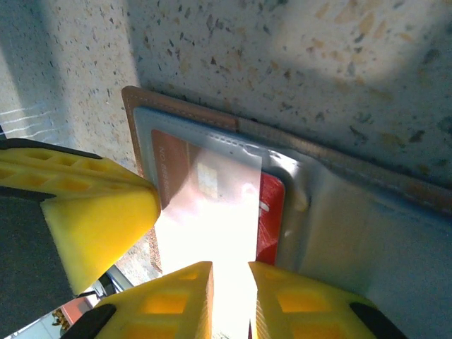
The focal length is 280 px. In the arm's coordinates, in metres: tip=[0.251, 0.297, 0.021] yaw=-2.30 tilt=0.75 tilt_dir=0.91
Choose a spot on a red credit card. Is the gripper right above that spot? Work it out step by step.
Red credit card: pixel (272, 218)
Spot straight below the gripper: (241, 265)
Error right in the image: about 0.011 m
Error up in the image: about 0.027 m
Image right, in the arm's axes = (cos(yaw), sin(yaw)) = (cos(-2.30), sin(-2.30)) = (-0.666, -0.746)
Image up, in the arm's axes = (-sin(yaw), cos(yaw)) = (0.746, -0.666)
Move = error right * image right + error up * image up = 0.011 * (-0.666, -0.746) + 0.027 * (0.746, -0.666) = (0.013, -0.026) m
Goal = tip + move = (0.251, 0.297) + (0.013, -0.026) = (0.264, 0.271) m
Distance to move = sqrt(0.013^2 + (-0.026)^2) = 0.029 m
Lined up (within 0.02 m)? 0.029 >= 0.02, so no
